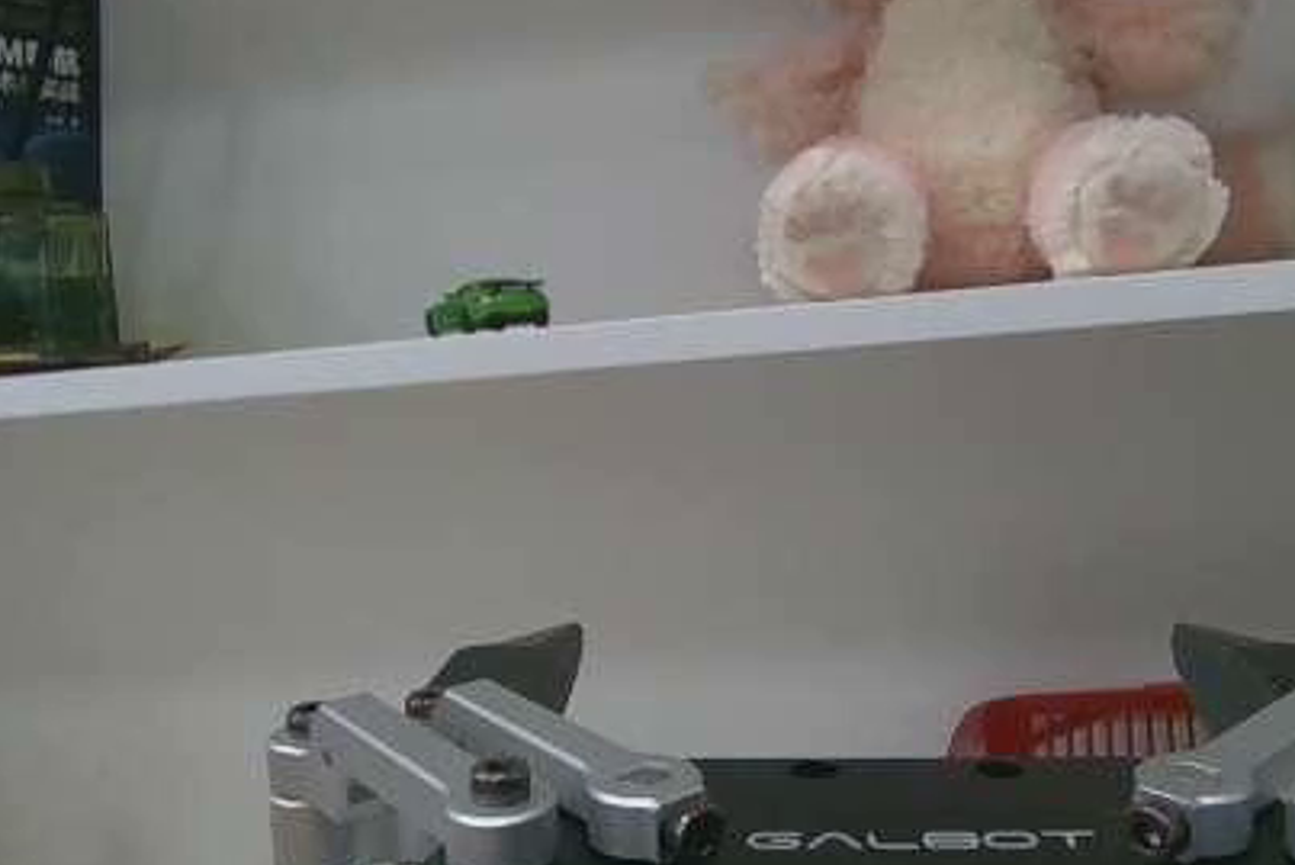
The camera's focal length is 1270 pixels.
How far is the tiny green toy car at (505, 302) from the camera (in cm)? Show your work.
Actual size ≈ 5.6 cm
Opposite edges: (430, 310), (548, 299)
Apparent size = sqrt((548 - 430)^2 + (310 - 299)^2) = 119 px
Distance = focal length * actual size / apparent size = 1270 * 5.6 / 119 = 59.8 cm
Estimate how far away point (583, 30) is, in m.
0.743
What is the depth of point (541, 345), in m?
0.505
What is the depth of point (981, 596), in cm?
72.0
